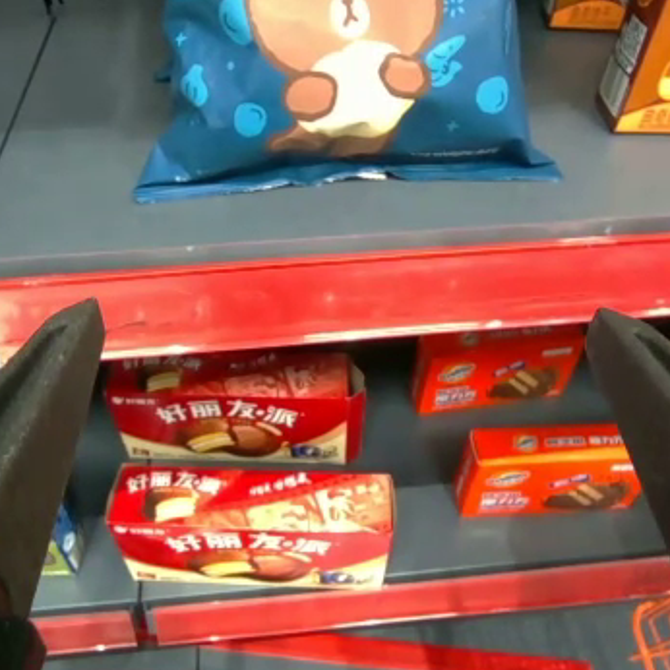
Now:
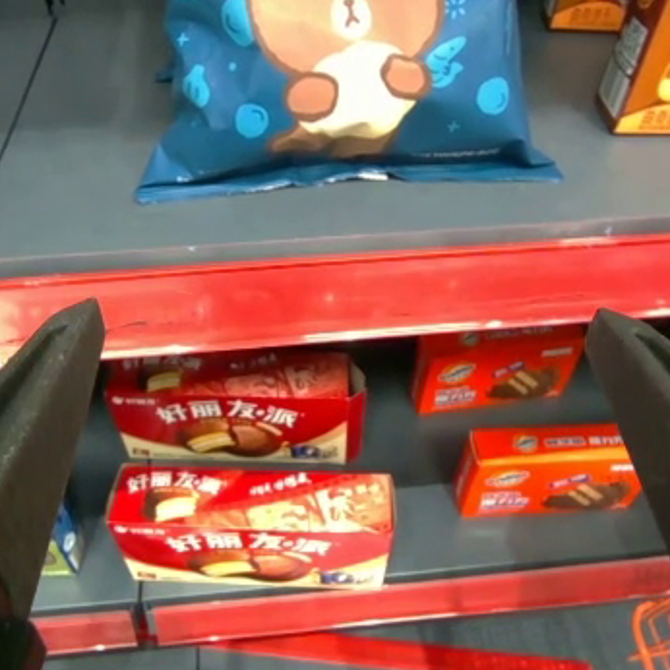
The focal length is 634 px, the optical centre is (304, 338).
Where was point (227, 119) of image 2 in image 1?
[225, 118]
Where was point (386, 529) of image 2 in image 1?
[386, 529]
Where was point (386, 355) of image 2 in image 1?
[385, 355]
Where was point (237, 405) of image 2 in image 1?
[236, 405]
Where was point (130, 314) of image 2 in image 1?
[130, 314]
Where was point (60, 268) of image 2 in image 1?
[59, 268]
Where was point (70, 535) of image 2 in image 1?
[70, 535]
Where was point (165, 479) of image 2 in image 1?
[165, 479]
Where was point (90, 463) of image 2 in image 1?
[89, 463]
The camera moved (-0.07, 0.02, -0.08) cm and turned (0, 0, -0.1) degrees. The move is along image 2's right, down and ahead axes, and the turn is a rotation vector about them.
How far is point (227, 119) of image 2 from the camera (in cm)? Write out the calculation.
Match in image 1: (225, 118)
Lens distortion: small
Corrected for the turn = (225, 118) rotated by (0, 0, 0.1) degrees = (225, 118)
Parallax in x = 225 − 227 = -2 px, too small to triangulate
Depth ≈ 26.1 cm
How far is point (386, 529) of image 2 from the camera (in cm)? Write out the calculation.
Match in image 1: (386, 529)
Lens distortion: small
Corrected for the turn = (386, 529) rotated by (0, 0, 0.1) degrees = (386, 529)
Parallax in x = 386 − 386 = 0 px, too small to triangulate
Depth ≈ 49.2 cm
